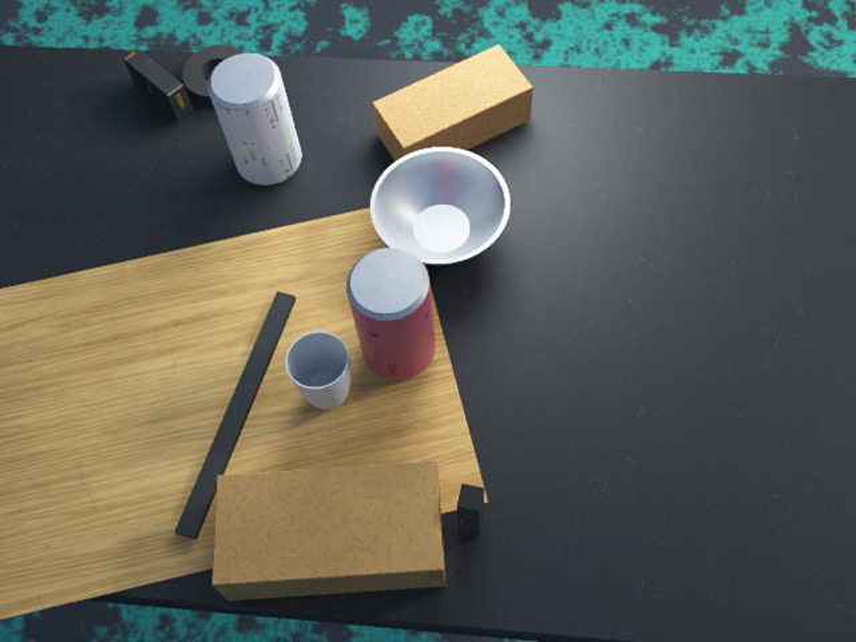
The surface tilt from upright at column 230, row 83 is 90°.
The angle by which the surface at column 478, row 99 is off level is 0°.
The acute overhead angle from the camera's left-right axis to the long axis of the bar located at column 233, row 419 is 73°.
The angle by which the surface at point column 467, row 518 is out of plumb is 0°.
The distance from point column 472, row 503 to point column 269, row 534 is 15.8 cm.
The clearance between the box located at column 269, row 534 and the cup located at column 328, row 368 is 6.4 cm.
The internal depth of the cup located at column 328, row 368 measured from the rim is 5.8 cm.
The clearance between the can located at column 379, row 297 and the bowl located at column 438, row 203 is 3.3 cm.
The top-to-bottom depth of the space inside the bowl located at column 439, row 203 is 4.1 cm.
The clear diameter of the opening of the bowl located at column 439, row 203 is 12.0 cm.
